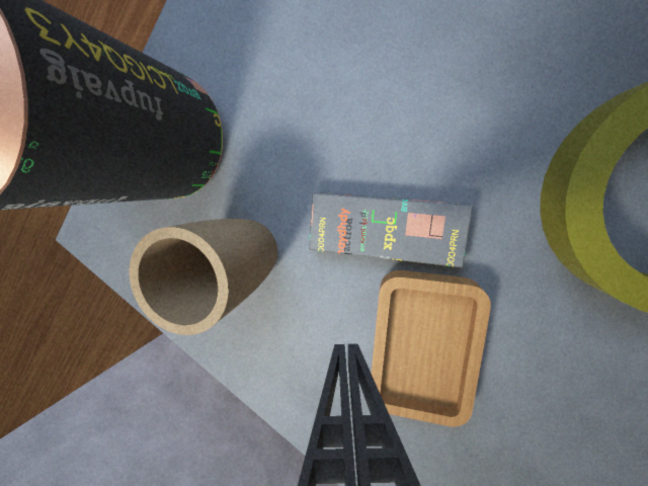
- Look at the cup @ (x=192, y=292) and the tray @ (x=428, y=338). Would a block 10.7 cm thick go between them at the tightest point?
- No.
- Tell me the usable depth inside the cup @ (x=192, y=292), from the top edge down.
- 6.5 cm.
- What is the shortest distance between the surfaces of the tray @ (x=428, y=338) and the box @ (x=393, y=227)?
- 0.8 cm.
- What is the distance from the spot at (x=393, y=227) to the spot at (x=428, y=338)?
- 6.7 cm.
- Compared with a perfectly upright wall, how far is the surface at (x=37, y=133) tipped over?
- 0°.
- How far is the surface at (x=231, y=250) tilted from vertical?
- 0°.
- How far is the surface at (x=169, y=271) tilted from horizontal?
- 89°.
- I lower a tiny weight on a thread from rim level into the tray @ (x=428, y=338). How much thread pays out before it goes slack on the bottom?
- 0.8 cm.
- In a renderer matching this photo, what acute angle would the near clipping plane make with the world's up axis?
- 74°.
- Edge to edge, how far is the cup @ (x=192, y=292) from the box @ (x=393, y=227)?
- 2.1 cm.
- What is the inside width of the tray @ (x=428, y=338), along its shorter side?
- 4.4 cm.
